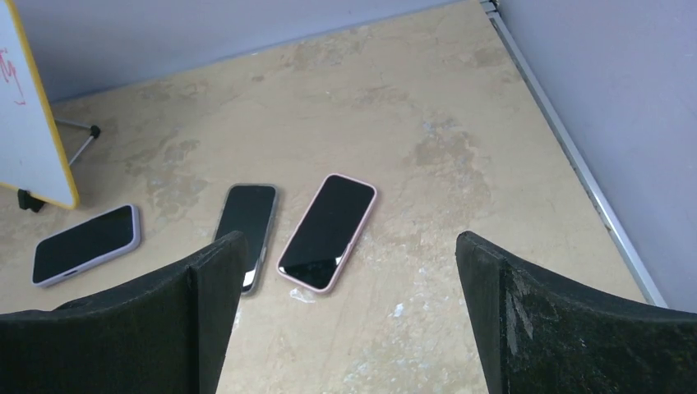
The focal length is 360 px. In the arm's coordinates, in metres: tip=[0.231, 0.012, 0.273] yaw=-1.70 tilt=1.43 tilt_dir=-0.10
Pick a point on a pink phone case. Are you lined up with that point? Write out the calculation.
Pink phone case: pixel (359, 229)
Going straight down, the gripper lands at: (400, 341)
Gap right in the image ≈ -0.041 m
Gap up in the image ≈ 0.129 m
Image right, in the arm's axes = (cos(yaw), sin(yaw)) = (cos(-1.70), sin(-1.70)) = (-0.129, -0.992)
Image up, in the arm's axes = (-sin(yaw), cos(yaw)) = (0.992, -0.129)
Move = gap right · image right + gap up · image up = -0.041 · (-0.129, -0.992) + 0.129 · (0.992, -0.129) = (0.133, 0.024) m
Target = tip + move = (0.231, 0.012) + (0.133, 0.024) = (0.364, 0.036) m
Distance to move = √(0.133² + 0.024²) = 0.135 m
Lined up (within 0.02 m)? 0.135 ≥ 0.02, so no
